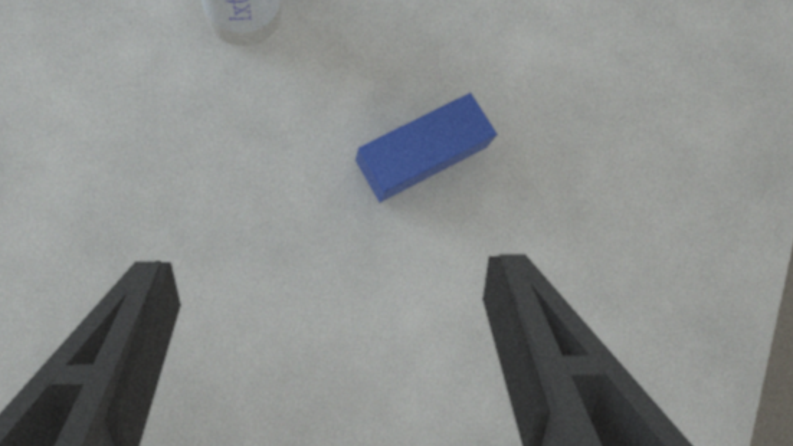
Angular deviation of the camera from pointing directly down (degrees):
16
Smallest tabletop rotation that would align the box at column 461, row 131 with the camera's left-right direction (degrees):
30
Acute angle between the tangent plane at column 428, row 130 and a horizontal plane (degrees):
0
